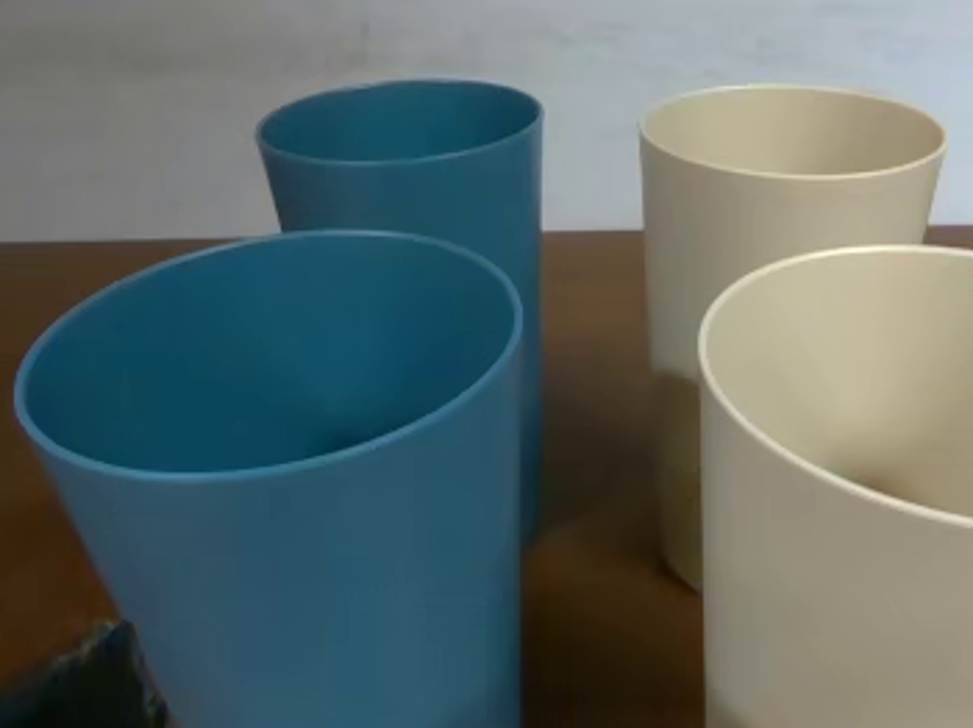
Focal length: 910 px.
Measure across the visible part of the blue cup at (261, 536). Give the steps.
Actual size ≈ 7.4 cm
Endpoints: (81, 536), (517, 538)
Size in pixels = sqrt((517 - 81)^2 + (538 - 536)^2) = 436 px
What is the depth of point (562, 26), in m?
0.561
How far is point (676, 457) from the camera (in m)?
0.312
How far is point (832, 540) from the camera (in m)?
0.126
